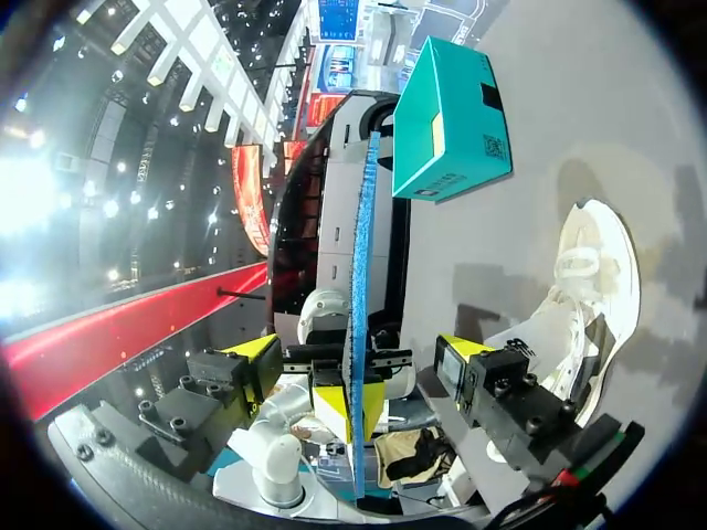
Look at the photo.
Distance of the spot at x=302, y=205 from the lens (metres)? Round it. The spot at x=302, y=205 sits about 2.61 metres away.
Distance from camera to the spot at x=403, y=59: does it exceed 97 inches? yes
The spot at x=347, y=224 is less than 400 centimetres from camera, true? yes
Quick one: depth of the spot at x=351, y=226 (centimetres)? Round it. That's 259 centimetres.
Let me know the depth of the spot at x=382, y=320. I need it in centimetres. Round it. It's about 267 centimetres away.
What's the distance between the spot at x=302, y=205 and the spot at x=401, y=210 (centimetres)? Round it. Roughly 114 centimetres in a straight line.
